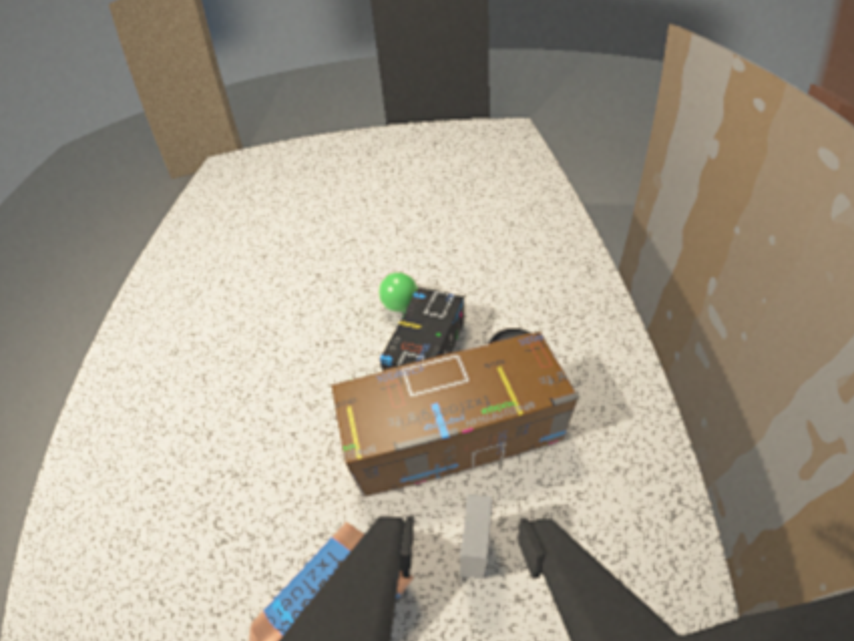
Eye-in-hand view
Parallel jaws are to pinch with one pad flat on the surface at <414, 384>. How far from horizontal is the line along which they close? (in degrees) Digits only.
90
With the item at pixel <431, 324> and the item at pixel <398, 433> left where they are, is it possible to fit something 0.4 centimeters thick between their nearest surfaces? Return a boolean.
true
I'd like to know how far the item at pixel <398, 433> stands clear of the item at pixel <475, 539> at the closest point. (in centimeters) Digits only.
4.5
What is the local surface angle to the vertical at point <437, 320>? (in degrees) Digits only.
90
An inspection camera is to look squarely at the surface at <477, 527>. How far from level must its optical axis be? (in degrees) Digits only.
90
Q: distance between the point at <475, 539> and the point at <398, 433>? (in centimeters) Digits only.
9.3
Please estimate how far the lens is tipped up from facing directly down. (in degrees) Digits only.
44
